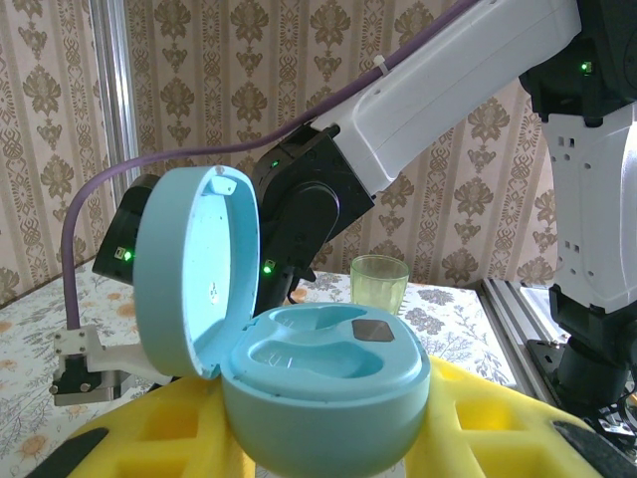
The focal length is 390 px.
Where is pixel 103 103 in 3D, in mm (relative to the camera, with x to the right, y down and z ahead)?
(-411, -256, 721)

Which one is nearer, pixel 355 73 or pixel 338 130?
pixel 338 130

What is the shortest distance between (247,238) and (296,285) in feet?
0.62

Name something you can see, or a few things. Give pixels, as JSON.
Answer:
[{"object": "light blue charging case", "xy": [318, 368]}]

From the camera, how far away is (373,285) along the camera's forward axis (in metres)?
0.52

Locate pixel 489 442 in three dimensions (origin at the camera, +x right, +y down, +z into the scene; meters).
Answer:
(0.025, 0.030, 0.057)

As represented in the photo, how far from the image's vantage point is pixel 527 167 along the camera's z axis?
2.196ft

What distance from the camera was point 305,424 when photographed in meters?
0.06

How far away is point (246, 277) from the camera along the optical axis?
10.5cm

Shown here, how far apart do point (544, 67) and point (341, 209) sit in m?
0.20

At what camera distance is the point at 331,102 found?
0.28m

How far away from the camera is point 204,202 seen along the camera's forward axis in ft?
0.27

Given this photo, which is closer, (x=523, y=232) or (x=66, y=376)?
(x=66, y=376)

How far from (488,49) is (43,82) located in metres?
0.65

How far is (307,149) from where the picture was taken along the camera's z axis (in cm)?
23.4

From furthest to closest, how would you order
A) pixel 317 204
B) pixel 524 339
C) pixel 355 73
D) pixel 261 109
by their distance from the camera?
pixel 261 109 > pixel 355 73 > pixel 524 339 > pixel 317 204

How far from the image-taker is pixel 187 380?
0.07 meters
